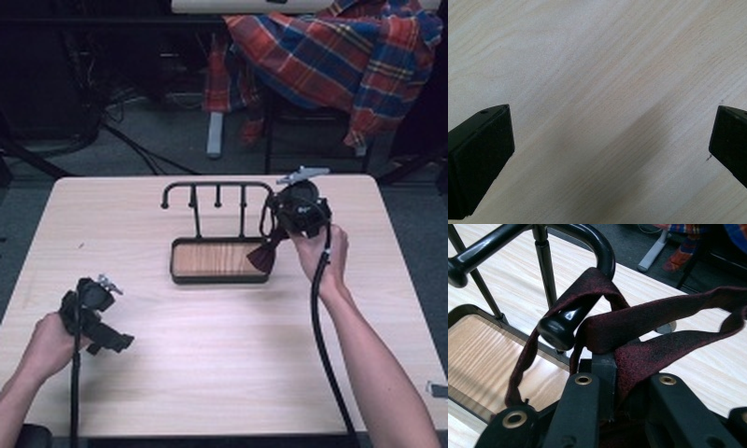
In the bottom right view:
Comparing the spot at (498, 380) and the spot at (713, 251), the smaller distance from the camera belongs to the spot at (498, 380).
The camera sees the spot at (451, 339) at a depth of 9.9 inches.
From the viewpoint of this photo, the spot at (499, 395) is 8.9 inches away.
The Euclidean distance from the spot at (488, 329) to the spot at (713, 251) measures 37.4 inches.
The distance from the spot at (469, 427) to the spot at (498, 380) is 2.1 inches.
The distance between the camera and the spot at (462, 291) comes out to 12.0 inches.
